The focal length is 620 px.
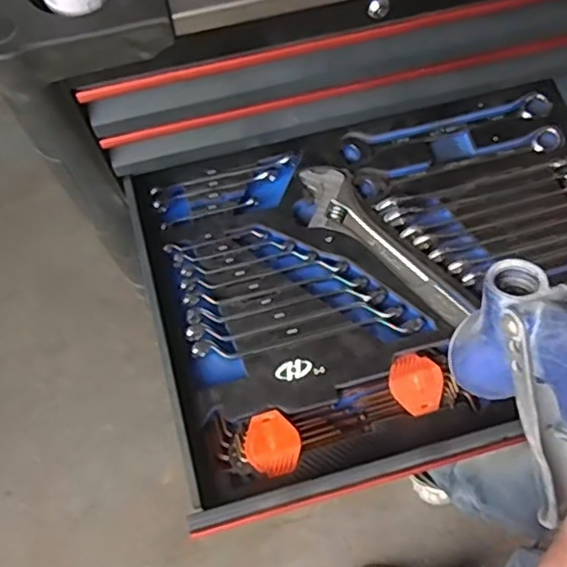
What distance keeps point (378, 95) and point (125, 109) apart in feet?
0.913

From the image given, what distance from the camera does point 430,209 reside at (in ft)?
2.449

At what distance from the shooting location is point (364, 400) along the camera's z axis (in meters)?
0.678

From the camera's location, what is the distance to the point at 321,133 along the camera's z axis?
0.755 m

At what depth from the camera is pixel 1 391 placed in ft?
4.567

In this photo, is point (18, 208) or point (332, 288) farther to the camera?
point (18, 208)

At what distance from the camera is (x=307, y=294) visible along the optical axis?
71.6cm

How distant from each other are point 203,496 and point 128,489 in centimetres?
80.0

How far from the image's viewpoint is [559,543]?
20.4 cm

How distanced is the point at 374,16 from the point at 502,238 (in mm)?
306

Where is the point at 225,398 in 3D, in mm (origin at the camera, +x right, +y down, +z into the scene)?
(-63, 125, 682)

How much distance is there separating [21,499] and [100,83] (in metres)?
1.077

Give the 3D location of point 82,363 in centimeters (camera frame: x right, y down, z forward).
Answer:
(-44.9, 17.9, 140.5)

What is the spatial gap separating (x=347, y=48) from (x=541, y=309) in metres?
0.469

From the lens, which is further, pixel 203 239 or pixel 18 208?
pixel 18 208

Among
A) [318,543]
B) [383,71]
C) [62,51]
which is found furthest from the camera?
[318,543]

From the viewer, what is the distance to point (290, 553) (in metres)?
1.274

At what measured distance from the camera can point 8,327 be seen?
1.418 m

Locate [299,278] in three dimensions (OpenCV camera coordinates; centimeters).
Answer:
(1.9, -0.6, 72.3)

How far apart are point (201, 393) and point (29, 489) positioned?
0.869m

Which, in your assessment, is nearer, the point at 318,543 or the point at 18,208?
the point at 318,543

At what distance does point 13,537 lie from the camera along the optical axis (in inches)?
51.79

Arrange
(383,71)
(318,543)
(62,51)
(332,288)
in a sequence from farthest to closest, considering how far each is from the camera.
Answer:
(318,543), (332,288), (383,71), (62,51)
